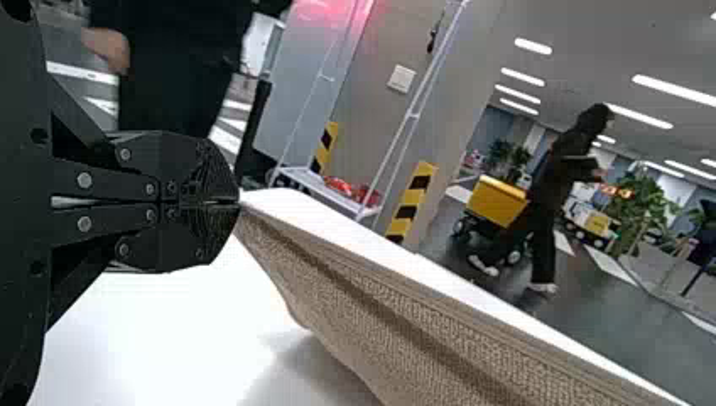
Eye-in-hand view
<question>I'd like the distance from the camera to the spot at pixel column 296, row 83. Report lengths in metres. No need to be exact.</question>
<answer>2.3 m.</answer>
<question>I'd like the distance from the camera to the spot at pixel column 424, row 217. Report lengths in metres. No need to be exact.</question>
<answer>2.5 m.</answer>
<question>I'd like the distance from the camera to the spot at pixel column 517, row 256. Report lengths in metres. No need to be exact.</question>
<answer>3.8 m.</answer>
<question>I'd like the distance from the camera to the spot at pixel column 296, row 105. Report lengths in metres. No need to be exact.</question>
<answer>2.3 m.</answer>
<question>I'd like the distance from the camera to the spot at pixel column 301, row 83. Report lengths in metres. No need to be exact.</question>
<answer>2.3 m.</answer>
